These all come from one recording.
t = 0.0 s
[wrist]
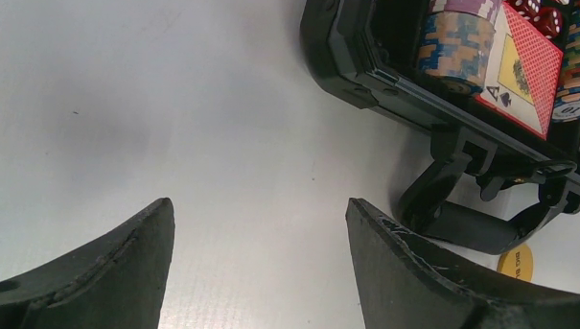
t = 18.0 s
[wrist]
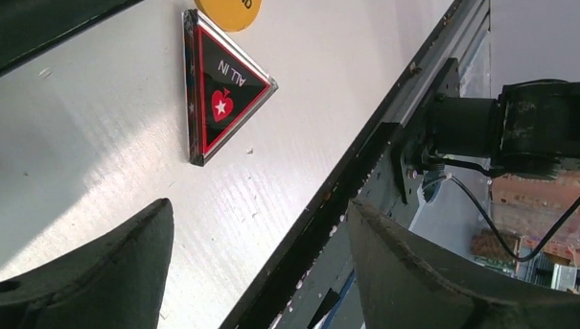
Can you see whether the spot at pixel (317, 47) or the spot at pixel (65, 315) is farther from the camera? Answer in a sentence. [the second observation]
Checking the spot at pixel (317, 47) against the spot at pixel (65, 315), the farther from the camera turns out to be the spot at pixel (317, 47).

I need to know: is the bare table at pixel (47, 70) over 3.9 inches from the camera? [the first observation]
yep

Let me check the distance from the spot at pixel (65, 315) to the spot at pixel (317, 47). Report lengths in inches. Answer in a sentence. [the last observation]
Going straight from the spot at pixel (65, 315) to the spot at pixel (317, 47) covers 9.4 inches.

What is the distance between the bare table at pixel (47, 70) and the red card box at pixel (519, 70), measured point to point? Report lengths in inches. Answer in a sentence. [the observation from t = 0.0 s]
The distance of the bare table at pixel (47, 70) from the red card box at pixel (519, 70) is about 10.4 inches.

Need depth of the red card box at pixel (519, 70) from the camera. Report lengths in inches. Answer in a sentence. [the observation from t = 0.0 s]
The red card box at pixel (519, 70) has a depth from the camera of 10.4 inches.

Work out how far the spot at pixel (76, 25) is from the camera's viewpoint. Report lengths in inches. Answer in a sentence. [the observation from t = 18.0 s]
From where the picture was taken, the spot at pixel (76, 25) is about 5.0 inches away.

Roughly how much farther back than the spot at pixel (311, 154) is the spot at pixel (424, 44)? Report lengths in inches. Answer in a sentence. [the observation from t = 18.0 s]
The range offset of the spot at pixel (424, 44) beyond the spot at pixel (311, 154) is 6.3 inches.

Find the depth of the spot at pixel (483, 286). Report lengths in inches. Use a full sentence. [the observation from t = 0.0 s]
The distance between the camera and the spot at pixel (483, 286) comes out to 2.9 inches.

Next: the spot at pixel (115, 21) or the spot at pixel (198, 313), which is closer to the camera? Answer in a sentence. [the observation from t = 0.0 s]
When the spot at pixel (115, 21) and the spot at pixel (198, 313) are compared by distance to the camera, the closer is the spot at pixel (115, 21).

